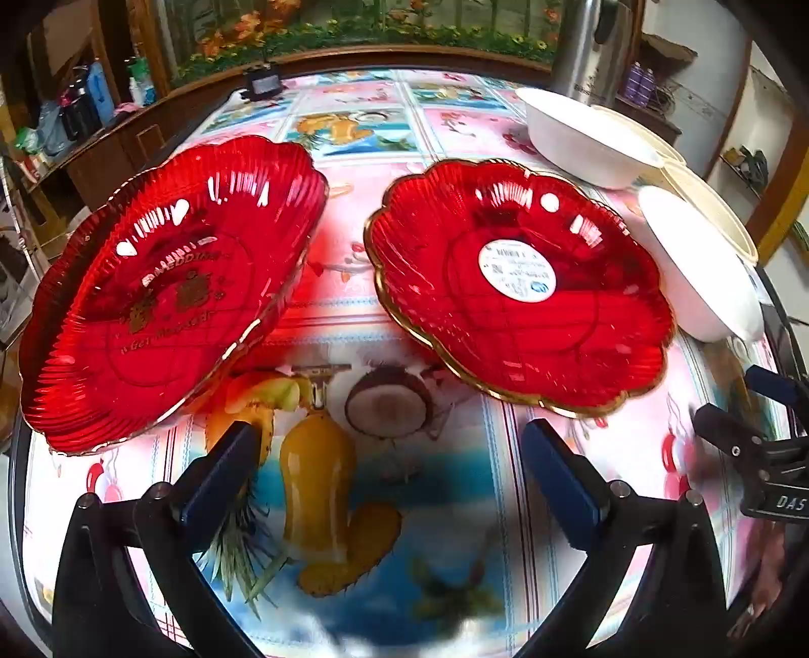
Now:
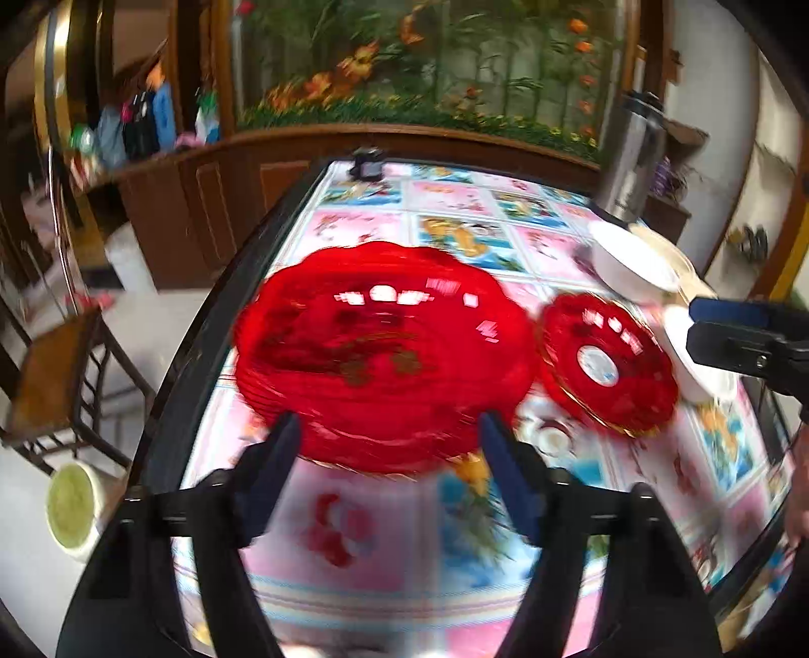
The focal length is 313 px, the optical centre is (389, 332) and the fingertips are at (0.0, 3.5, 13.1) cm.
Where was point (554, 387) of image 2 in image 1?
[388, 312]
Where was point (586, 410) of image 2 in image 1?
[443, 356]
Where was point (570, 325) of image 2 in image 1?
[468, 207]
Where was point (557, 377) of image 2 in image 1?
[390, 294]
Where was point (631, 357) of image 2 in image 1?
[585, 255]
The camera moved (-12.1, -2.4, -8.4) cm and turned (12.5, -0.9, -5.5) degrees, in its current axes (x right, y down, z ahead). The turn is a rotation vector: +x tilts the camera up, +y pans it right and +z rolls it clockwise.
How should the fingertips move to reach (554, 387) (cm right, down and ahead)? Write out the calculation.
Match in image 1: (388, 312)
Lens distortion: too large to triangulate
Depth: about 21.0 cm
Right of the camera: about 12.5 cm
Down from the camera: about 4.2 cm
From the fingertips = (right, down, depth) - fingertips = (12.5, 4.2, 21.0) - (0.0, 3.5, 13.1) = (12.5, 0.7, 7.9) cm
If I closed now, would that point be between the fingertips? no
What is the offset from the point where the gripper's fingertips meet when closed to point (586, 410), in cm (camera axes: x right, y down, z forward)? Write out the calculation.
Match in image 1: (443, 356)
Lens distortion: too large to triangulate
Depth: about 19.0 cm
Right of the camera: about 14.5 cm
Down from the camera: about 5.7 cm
From the fingertips = (right, down, depth) - fingertips = (14.5, 5.7, 19.0) - (0.0, 3.5, 13.1) = (14.5, 2.2, 5.9) cm
If I closed now, would that point be between the fingertips? no
